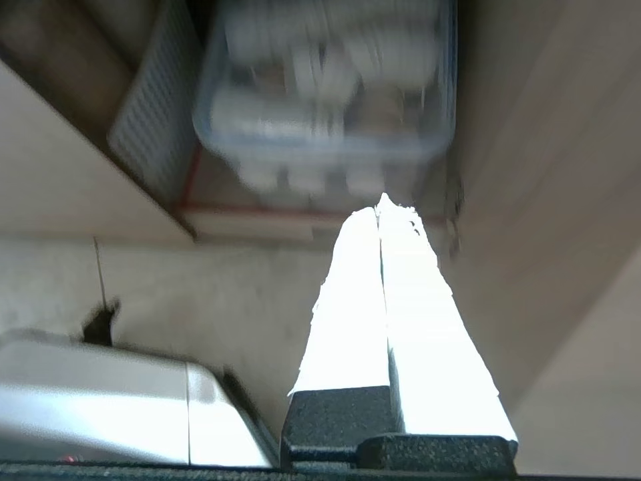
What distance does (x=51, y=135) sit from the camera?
0.433 meters

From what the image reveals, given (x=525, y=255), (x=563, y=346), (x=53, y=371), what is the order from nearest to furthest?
(x=563, y=346), (x=525, y=255), (x=53, y=371)

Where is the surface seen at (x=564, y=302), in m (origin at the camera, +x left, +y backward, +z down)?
(-0.133, -0.227, 0.034)

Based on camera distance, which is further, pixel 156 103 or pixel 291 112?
pixel 156 103

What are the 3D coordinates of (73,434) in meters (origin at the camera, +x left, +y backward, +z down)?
(0.257, -0.458, 0.202)

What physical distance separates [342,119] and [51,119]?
0.297 m

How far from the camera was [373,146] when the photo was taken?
48.0 cm

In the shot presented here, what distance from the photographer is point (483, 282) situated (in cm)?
41.0

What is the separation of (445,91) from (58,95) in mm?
396

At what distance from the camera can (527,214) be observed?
0.286m

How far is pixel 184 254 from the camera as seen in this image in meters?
0.790

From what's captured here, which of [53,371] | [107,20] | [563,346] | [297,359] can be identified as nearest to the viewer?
[563,346]

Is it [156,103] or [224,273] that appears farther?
[224,273]

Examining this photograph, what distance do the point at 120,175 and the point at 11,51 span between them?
16.7 cm

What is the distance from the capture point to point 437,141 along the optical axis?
0.466 metres

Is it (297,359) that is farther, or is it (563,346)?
(297,359)

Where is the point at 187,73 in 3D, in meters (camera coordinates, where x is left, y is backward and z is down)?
(0.217, -0.717, -0.274)

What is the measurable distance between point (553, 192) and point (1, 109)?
1.493 ft

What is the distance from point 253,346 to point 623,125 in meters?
0.639

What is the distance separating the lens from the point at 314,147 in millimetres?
496

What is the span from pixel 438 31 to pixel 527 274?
15.23 inches

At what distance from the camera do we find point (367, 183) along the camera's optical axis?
0.579 metres

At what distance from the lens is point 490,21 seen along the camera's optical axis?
40.4 centimetres
